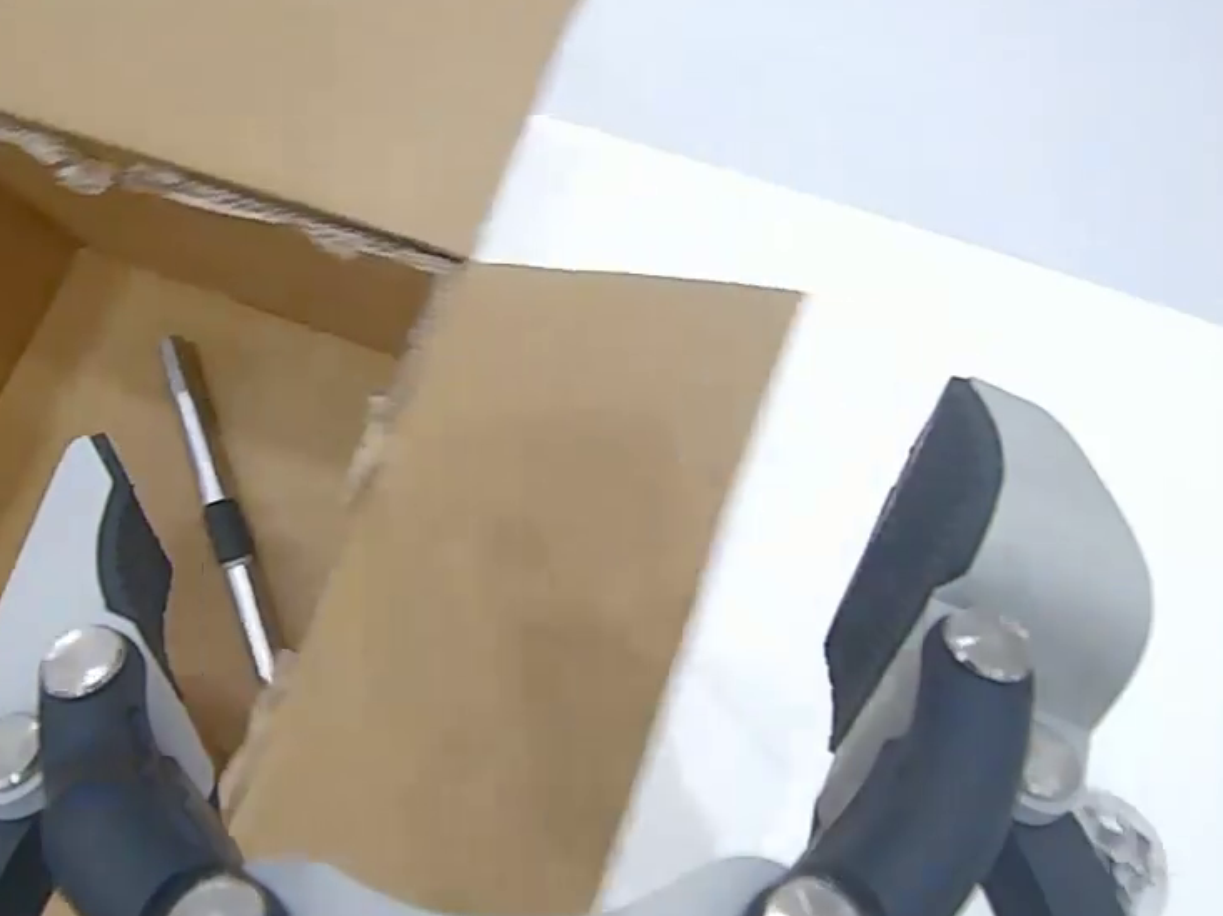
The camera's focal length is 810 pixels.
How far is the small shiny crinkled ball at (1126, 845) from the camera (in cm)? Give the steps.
Actual size ~ 5.5 cm
Opposite edges: (1098, 789), (1160, 913)
Size in pixels = sqrt((1160 - 1098)**2 + (913 - 789)**2) = 139 px
Depth = focal length * actual size / size in pixels = 810 * 5.5 / 139 = 32.1 cm
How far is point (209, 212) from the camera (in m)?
0.332
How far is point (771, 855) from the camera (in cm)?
35.4
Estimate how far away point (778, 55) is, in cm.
119.3
